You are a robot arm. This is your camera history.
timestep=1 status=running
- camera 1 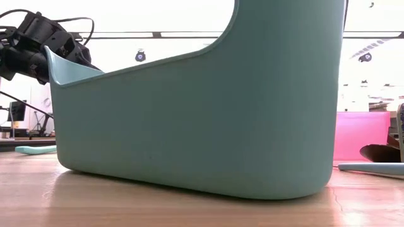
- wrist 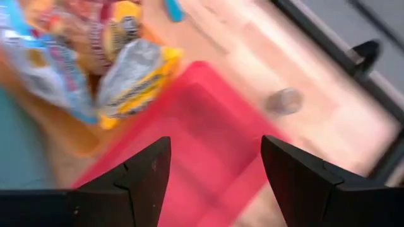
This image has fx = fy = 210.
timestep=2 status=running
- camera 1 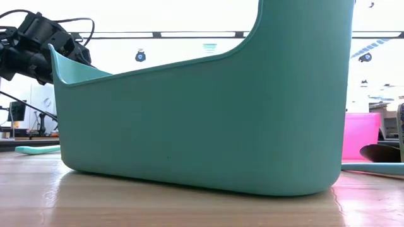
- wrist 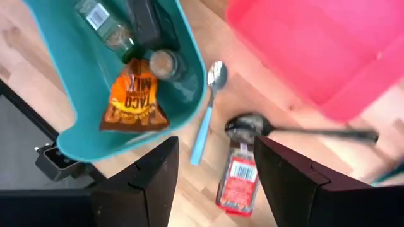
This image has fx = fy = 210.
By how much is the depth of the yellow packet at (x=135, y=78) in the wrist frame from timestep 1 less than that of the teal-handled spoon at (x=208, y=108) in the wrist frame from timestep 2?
2.1 inches
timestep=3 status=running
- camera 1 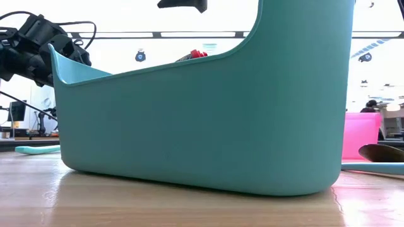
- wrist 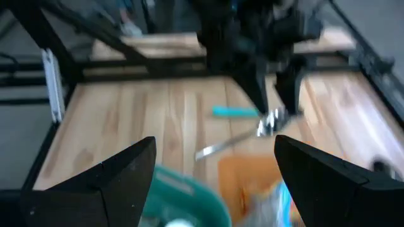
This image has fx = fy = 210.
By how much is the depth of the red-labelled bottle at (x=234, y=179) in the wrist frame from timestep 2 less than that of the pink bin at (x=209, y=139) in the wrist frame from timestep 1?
3.4 inches
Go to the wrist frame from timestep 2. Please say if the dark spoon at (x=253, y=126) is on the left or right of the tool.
right
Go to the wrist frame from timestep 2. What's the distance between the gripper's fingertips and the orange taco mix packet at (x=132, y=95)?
6.9 inches
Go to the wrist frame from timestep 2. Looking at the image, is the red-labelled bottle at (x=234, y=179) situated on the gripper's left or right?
right
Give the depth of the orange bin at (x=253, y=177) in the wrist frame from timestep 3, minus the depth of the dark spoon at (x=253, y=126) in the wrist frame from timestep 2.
3.3 inches
